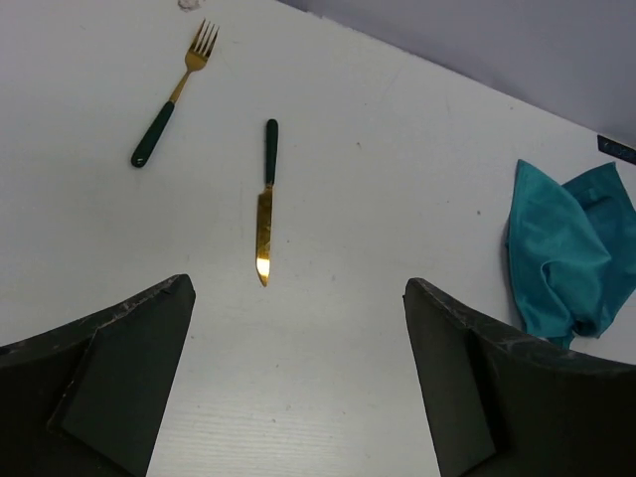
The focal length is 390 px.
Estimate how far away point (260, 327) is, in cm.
42.0
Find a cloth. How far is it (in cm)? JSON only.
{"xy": [570, 231], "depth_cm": 54.9}
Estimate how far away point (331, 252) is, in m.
0.47
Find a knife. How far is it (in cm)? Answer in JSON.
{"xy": [263, 216], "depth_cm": 44.3}
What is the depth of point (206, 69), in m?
0.45
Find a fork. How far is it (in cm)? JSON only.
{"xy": [200, 52], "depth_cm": 45.2}
